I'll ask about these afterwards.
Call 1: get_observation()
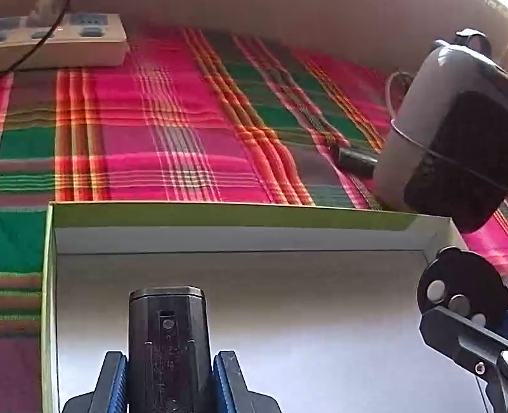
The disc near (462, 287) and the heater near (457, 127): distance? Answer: 11.4cm.
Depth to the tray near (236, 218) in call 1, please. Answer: 18.1cm.
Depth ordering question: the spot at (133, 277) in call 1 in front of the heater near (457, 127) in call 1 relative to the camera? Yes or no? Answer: Yes.
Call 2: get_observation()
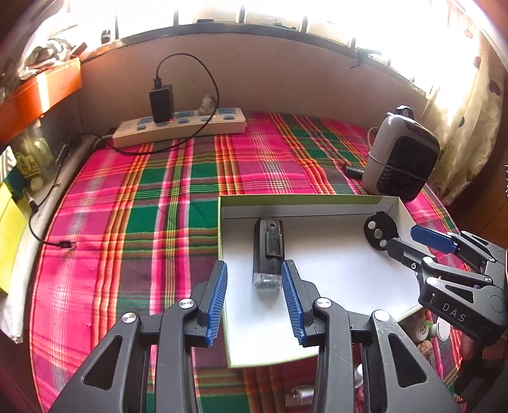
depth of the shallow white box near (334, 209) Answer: 21.8cm.
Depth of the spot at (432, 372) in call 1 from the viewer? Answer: 19.4cm.
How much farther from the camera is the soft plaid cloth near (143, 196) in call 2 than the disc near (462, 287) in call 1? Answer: 5.9cm.
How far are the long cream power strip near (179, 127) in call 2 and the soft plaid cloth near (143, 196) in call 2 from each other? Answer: 15.3cm.
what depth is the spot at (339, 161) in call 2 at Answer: 31.0cm.
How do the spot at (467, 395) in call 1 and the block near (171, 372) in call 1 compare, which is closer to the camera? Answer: The block near (171, 372) in call 1.
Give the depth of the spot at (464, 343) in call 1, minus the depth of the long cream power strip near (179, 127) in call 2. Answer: -15.8cm.
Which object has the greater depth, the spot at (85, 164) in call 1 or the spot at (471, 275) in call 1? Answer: The spot at (85, 164) in call 1.
